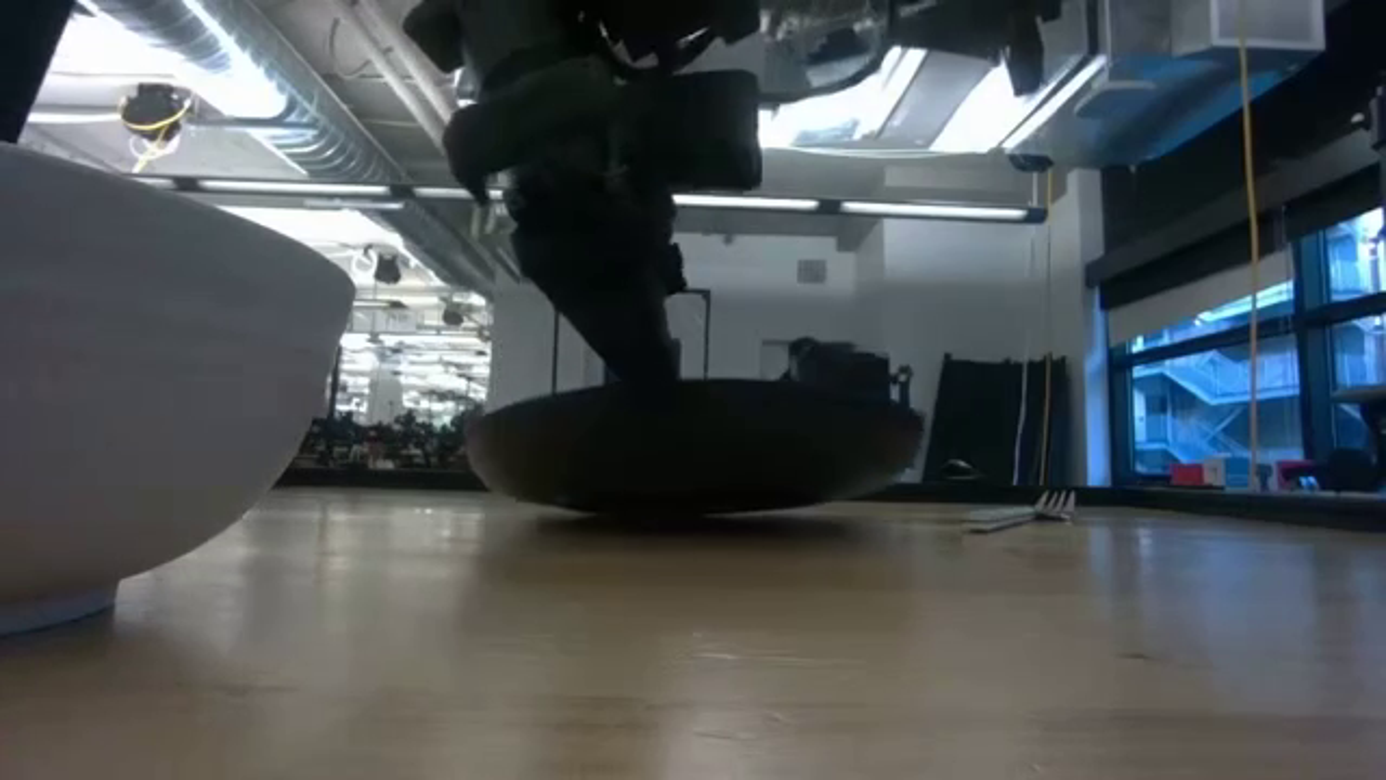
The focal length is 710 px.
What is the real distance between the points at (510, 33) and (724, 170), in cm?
10.4
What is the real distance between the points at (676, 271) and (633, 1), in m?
0.113
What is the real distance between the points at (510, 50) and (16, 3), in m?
0.299
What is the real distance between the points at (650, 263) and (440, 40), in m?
0.159
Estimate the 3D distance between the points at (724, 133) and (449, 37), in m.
0.147
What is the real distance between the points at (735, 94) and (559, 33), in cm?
7.9
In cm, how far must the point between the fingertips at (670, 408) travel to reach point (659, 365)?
1.9
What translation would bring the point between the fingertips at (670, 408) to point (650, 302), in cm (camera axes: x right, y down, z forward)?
-0.7, -4.2, -0.8
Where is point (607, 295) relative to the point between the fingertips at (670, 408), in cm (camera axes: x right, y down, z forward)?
-2.5, -4.5, -0.4
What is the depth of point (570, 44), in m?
0.295
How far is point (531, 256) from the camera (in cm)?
26.3
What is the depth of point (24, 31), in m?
0.378
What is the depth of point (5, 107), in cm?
38.1
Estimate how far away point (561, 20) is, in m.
0.297
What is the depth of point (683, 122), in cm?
28.0
